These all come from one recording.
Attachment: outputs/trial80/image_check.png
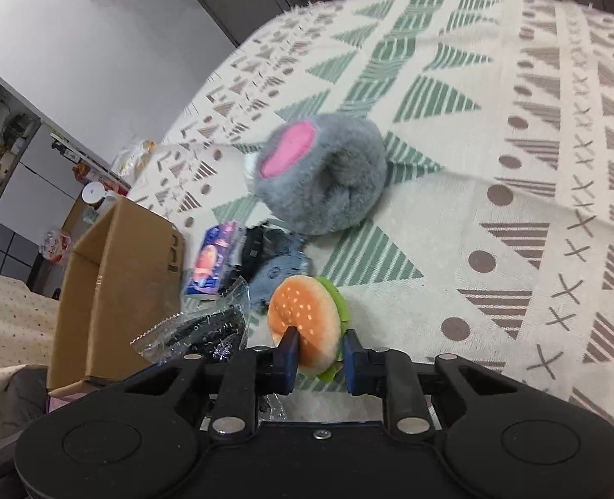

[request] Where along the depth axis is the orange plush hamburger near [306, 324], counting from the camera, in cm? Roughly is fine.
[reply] 14
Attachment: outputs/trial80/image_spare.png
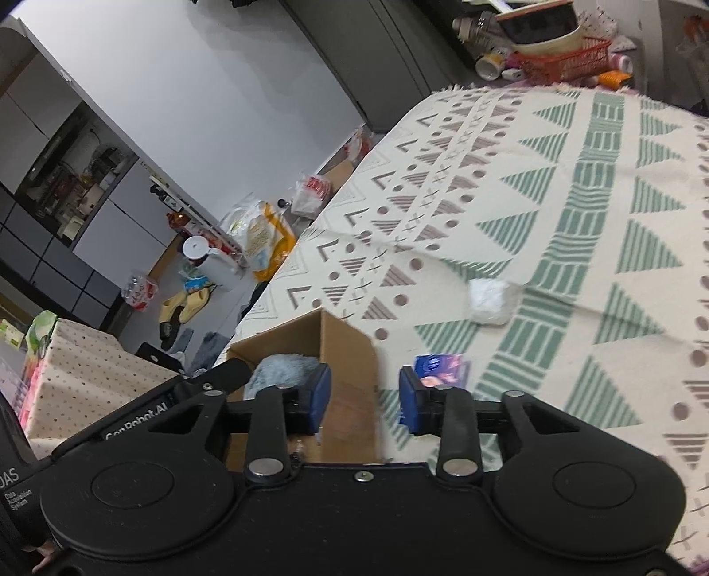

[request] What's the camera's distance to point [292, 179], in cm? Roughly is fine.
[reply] 142
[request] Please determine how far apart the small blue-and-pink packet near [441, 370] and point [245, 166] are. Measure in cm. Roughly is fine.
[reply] 127
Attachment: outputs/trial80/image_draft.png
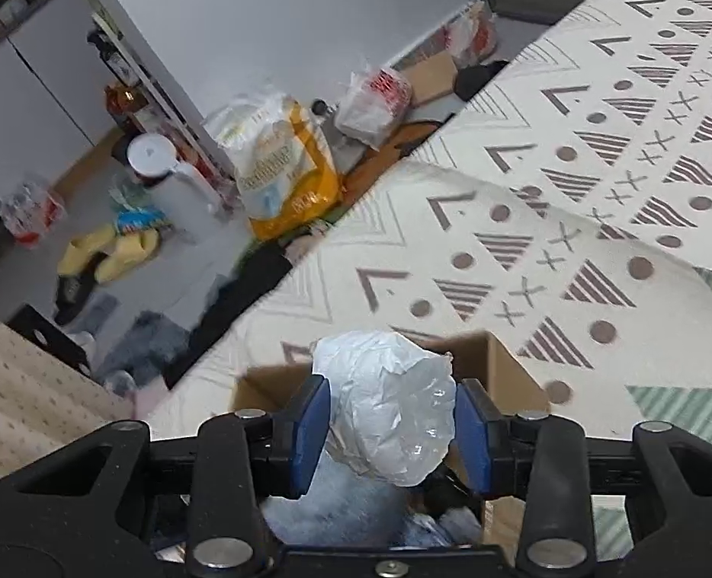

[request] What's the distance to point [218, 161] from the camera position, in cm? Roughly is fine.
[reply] 142
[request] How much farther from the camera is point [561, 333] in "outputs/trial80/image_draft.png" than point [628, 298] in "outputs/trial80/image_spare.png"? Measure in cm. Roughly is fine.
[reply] 11
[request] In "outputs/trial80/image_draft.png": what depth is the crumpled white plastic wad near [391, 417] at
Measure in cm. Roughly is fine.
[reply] 14
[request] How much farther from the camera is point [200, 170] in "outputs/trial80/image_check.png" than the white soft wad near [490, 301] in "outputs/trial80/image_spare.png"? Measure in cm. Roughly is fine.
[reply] 10
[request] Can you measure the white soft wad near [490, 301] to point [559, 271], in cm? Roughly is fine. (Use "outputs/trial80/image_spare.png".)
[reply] 8
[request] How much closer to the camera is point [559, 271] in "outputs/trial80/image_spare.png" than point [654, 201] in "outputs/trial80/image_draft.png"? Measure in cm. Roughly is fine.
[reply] 7
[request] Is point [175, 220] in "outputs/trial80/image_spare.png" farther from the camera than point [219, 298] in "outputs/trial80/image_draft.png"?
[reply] Yep
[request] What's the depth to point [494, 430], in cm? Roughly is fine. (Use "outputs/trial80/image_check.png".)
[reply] 5
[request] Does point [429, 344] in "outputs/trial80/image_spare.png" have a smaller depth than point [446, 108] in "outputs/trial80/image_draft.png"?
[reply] Yep
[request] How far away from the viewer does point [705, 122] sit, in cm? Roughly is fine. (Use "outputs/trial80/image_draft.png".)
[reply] 36
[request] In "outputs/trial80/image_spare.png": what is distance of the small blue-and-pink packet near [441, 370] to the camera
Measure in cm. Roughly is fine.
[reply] 28
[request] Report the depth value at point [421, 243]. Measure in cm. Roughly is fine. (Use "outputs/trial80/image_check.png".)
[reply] 20
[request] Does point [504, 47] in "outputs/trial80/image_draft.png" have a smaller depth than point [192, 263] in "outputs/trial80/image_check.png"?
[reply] Nope
